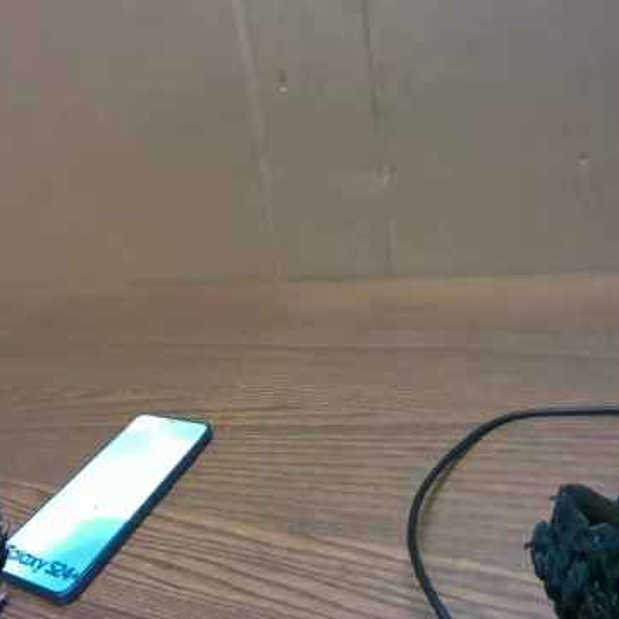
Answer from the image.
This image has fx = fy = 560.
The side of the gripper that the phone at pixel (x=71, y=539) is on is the left.
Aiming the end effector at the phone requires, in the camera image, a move down.
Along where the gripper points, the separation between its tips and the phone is 184 mm.
